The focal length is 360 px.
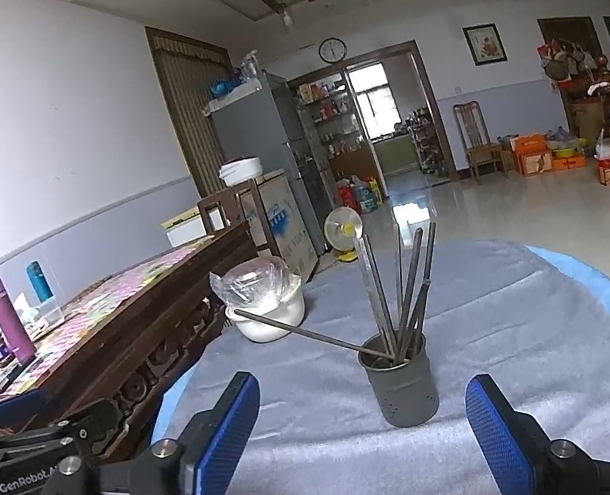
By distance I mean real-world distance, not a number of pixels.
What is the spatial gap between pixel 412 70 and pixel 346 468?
4931 mm

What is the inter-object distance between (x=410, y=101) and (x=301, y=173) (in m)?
2.41

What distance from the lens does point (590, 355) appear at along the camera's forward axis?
12.66 inches

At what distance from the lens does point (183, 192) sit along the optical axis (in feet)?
8.39

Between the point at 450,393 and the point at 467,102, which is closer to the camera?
the point at 450,393

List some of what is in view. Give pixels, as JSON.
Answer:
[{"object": "chopsticks", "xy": [406, 299]}]

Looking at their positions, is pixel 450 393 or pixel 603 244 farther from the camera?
pixel 603 244

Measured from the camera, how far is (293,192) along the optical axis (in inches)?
120.54

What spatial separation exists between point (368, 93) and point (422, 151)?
1.15 metres

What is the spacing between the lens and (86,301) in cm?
103.8

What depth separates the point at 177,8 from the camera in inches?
98.62

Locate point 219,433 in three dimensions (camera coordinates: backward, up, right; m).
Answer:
(-0.088, -0.051, -0.025)

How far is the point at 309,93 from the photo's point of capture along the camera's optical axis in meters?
4.54

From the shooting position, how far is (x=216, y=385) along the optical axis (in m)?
0.63

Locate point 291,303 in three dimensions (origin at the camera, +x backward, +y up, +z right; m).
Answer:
(-0.721, -0.115, -0.029)

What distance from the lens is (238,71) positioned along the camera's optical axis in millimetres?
3355

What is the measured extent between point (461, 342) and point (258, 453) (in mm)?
340

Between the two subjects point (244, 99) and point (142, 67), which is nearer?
point (142, 67)
